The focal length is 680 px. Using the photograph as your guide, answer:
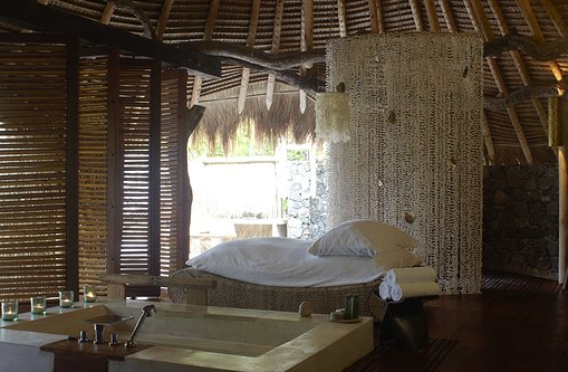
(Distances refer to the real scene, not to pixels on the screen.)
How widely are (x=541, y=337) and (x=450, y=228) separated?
183cm

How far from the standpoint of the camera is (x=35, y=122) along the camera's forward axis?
5.18 metres

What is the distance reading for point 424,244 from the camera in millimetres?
6109

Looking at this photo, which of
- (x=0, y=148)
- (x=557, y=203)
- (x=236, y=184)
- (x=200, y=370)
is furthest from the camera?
(x=236, y=184)

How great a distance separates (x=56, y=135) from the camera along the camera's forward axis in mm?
5199

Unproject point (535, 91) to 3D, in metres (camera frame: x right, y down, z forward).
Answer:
(2.62, -0.99, 6.98)

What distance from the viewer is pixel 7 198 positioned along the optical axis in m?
5.11

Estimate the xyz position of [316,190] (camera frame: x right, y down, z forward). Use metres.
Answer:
(0.51, 0.07, 10.75)

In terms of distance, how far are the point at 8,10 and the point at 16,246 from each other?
5.45ft

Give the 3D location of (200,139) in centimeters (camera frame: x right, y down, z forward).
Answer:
(-108, -61, 894)

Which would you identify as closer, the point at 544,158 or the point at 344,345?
the point at 344,345

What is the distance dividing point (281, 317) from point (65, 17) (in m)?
2.79

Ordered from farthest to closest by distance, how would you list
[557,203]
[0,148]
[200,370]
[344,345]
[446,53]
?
[557,203]
[446,53]
[0,148]
[344,345]
[200,370]

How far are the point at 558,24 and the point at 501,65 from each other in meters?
1.25

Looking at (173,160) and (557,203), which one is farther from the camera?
(557,203)

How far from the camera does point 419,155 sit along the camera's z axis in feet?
20.1

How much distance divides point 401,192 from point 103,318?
9.53ft

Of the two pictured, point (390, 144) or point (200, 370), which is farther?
point (390, 144)

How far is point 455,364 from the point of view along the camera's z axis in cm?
375

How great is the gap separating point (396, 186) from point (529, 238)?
274 centimetres

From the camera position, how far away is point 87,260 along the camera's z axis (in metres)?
5.58

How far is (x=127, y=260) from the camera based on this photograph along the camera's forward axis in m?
5.91

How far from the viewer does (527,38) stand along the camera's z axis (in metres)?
6.30
